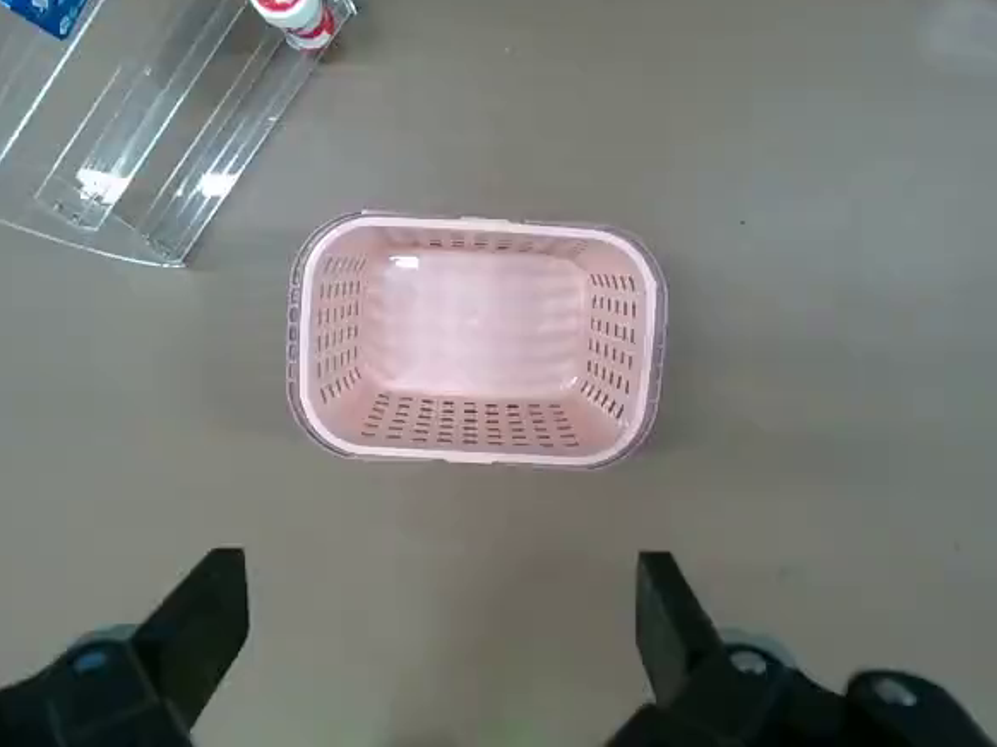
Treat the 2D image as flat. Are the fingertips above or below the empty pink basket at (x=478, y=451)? below
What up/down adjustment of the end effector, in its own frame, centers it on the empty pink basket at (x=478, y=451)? down by 0.088 m
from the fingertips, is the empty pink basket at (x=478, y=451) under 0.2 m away no
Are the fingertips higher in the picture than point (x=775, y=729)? yes
